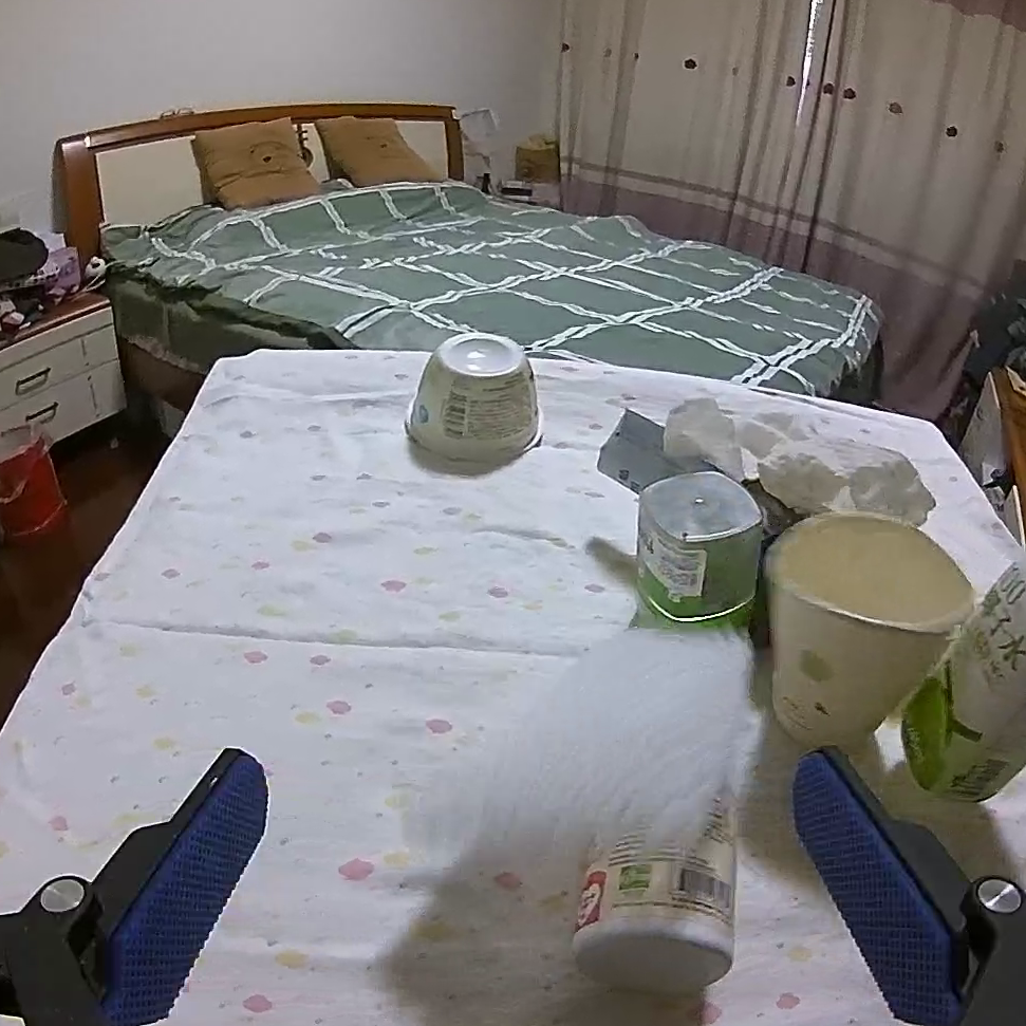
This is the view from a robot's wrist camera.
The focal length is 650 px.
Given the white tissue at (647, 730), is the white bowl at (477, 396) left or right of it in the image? left
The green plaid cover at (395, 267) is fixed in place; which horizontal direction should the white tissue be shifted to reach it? left
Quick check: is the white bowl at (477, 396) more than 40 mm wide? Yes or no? yes
